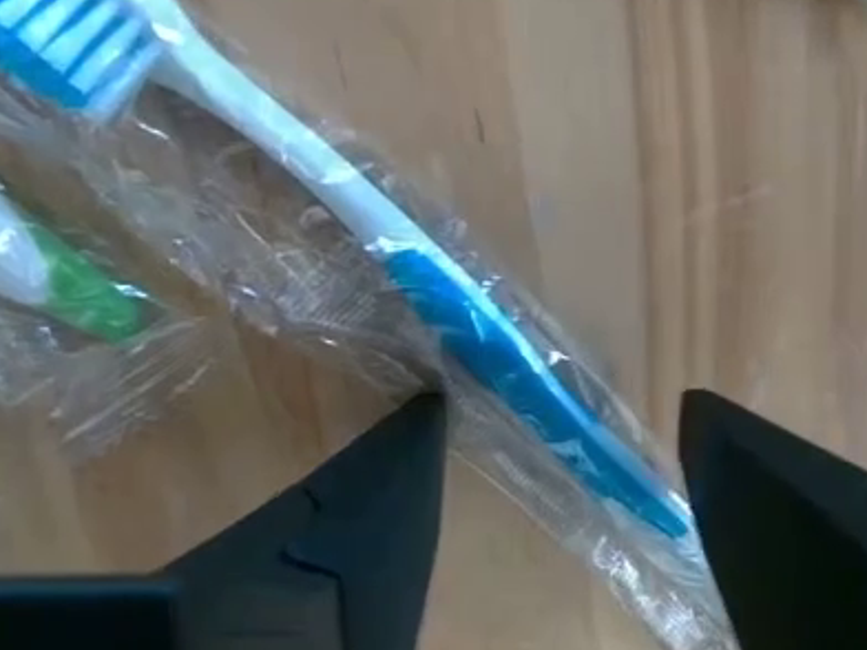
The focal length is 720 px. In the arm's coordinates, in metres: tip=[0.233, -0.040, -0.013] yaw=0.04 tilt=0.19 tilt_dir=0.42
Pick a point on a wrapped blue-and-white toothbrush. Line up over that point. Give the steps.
Wrapped blue-and-white toothbrush: pixel (445, 306)
Where the gripper would land: (574, 415)
Error right in the picture: about -0.019 m
Error up in the picture: about 0.022 m
Picture right, in the arm's axes = (cos(yaw), sin(yaw)) = (cos(0.04), sin(0.04)) = (0.999, 0.040)
Picture up, in the arm's axes = (-sin(yaw), cos(yaw)) = (-0.040, 0.999)
Move = error right * picture right + error up * picture up = -0.019 * (0.999, 0.040) + 0.022 * (-0.040, 0.999) = (-0.020, 0.021) m
New position = tip + move = (0.233, -0.040) + (-0.020, 0.021) = (0.213, -0.019) m
Length of the move = sqrt((-0.020)^2 + 0.021^2) = 0.029 m
Lined up before moving (within 0.02 m)? 0.029 >= 0.02, so no
